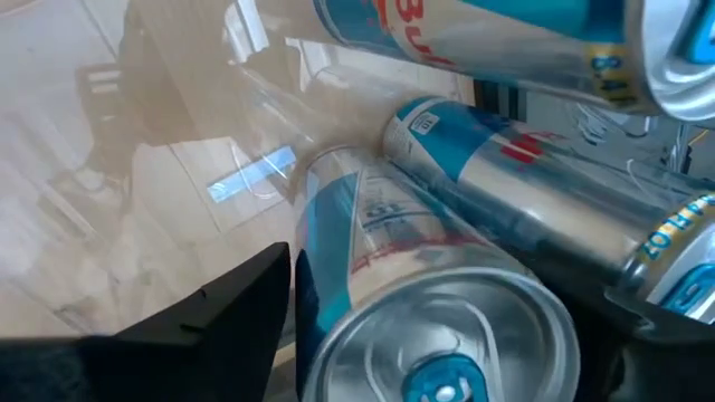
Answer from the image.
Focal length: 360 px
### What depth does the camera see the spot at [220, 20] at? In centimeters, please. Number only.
14.9

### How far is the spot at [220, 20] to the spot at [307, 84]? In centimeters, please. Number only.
4.5

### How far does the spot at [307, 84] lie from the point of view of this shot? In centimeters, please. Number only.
17.3

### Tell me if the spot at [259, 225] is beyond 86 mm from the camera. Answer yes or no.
Yes

